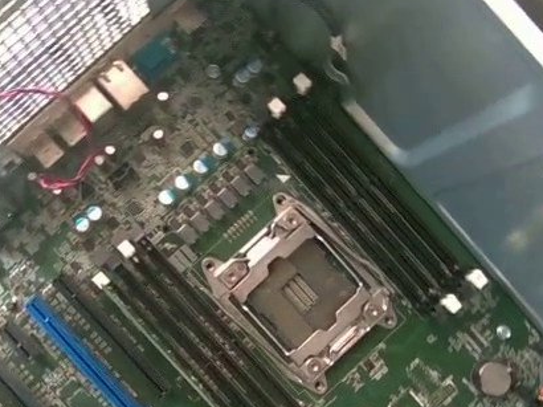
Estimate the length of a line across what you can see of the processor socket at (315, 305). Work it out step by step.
Real size: about 8.5 cm
Edge pixels: (253, 237), (352, 345)
Size in pixels = sqrt((352 - 253)^2 + (345 - 237)^2) = 147 px
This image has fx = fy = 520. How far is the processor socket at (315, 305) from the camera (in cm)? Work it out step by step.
Depth = focal length * real size / size in pixels = 520 * 8.5 / 147 = 30.1 cm
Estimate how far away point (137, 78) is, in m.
0.28
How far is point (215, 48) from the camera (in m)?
0.31
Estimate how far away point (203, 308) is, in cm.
30.0
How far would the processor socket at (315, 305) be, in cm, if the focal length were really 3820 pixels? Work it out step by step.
Depth = focal length * real size / size in pixels = 3820 * 8.5 / 147 = 220.9 cm
